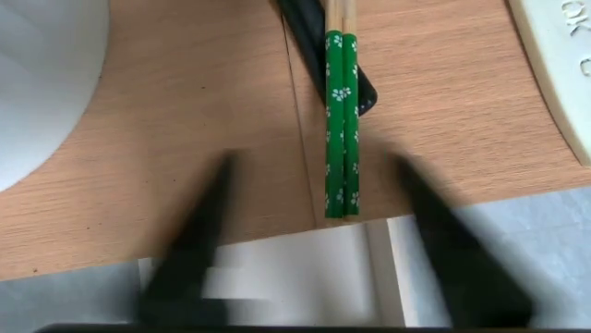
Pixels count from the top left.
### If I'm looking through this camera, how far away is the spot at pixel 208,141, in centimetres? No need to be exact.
15 centimetres.

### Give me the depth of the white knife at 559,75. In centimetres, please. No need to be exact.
15 centimetres.

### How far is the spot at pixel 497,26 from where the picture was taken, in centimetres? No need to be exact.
16 centimetres.

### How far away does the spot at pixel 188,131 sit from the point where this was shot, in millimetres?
149 millimetres.

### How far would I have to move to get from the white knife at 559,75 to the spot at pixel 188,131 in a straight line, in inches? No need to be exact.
7 inches.

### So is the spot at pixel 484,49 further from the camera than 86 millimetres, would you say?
Yes.

